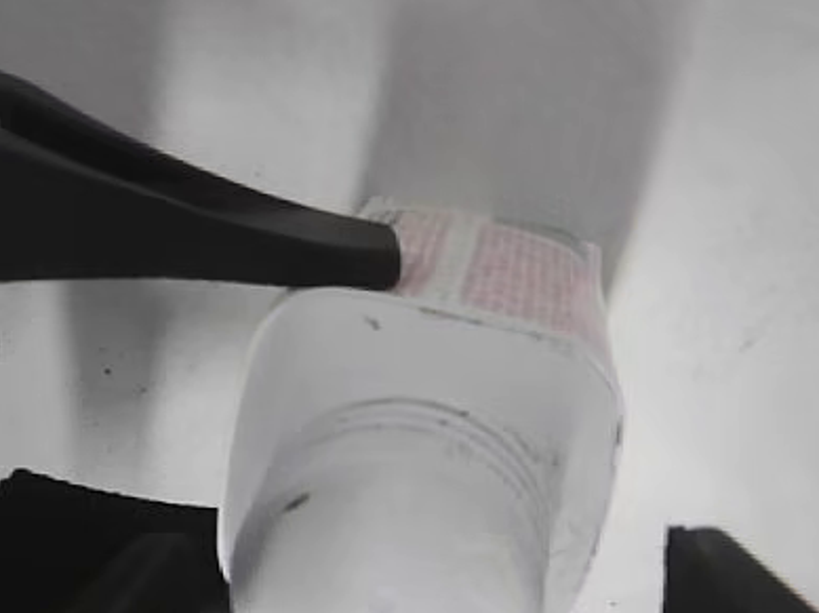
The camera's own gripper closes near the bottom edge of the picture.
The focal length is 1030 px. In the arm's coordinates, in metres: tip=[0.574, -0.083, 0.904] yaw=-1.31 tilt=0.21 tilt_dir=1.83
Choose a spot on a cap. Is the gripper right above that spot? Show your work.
Cap: pixel (396, 597)
Going straight down, the gripper lands at: (437, 588)
Offset right in the picture ≈ -0.005 m
Offset up in the picture ≈ -0.002 m
Picture right, in the arm's axes = (cos(yaw), sin(yaw)) = (cos(-1.31), sin(-1.31)) = (0.258, -0.966)
Picture up, in the arm's axes = (-sin(yaw), cos(yaw)) = (0.966, 0.258)
Move = offset right × picture right + offset up × picture up = -0.005 × (0.258, -0.966) + (-0.002) × (0.966, 0.258) = (-0.003, 0.004) m
Goal = tip + move = (0.574, -0.083) + (-0.003, 0.004) = (0.571, -0.079) m
Length of the move = √((-0.003)² + 0.004²) = 0.005 m
Lined up (within 0.02 m)? 0.005 < 0.02, so yes
